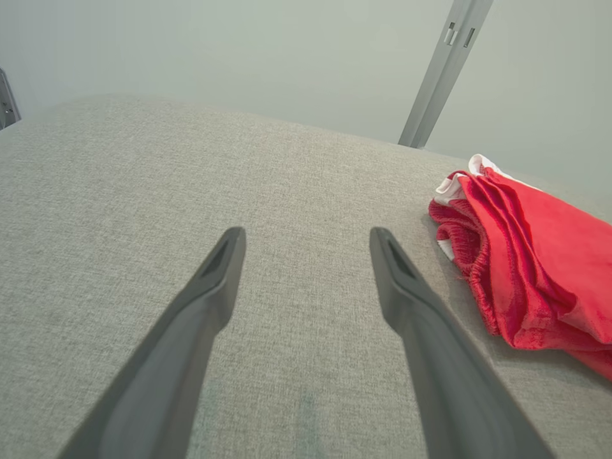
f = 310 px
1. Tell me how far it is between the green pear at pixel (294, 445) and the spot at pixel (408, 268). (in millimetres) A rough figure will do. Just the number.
Can't see any green pear
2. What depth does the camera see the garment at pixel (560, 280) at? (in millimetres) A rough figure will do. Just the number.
177
